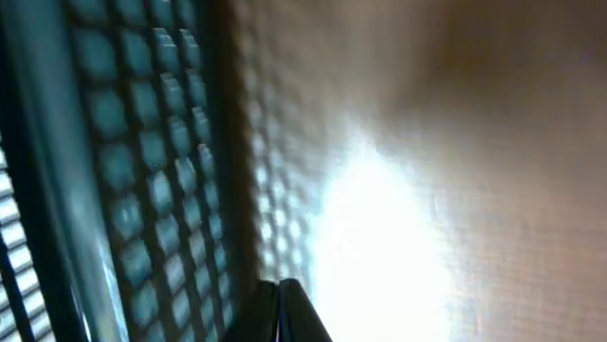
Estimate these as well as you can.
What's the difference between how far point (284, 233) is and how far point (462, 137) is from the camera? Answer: 2.9 cm behind.
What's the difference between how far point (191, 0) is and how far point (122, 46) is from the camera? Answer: 2.2 cm behind.
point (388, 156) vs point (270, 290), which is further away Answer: point (388, 156)
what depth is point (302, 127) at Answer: I'd estimate 14.5 cm.
